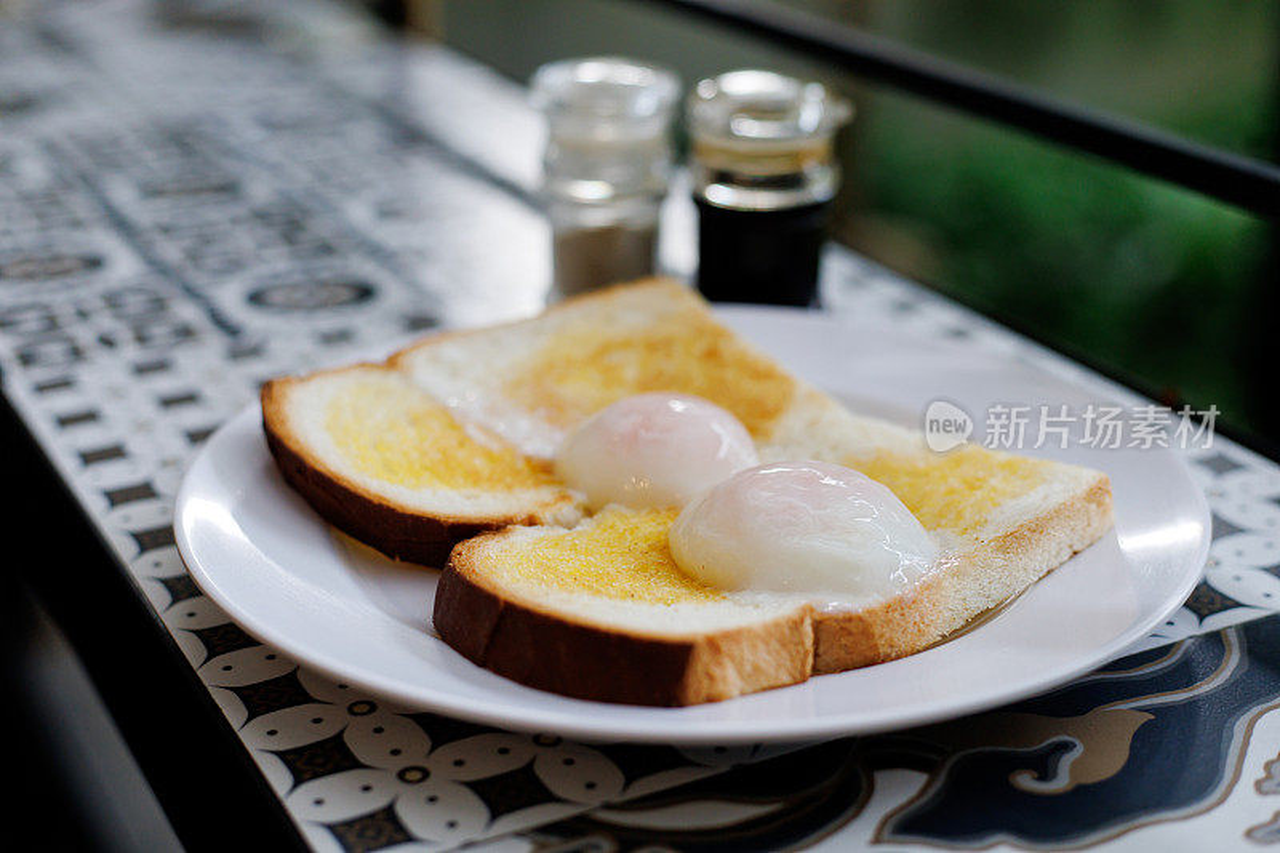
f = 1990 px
What's the biggest dimension of the glass condiment shaker located at (605,167)? 8.1 cm.
How wide is the glass condiment shaker located at (605,167) from the gripper's point of view? It measures about 4.6 cm.
How much length does the soft poached egg located at (804,536) have? Roughly 6.3 cm at its longest.
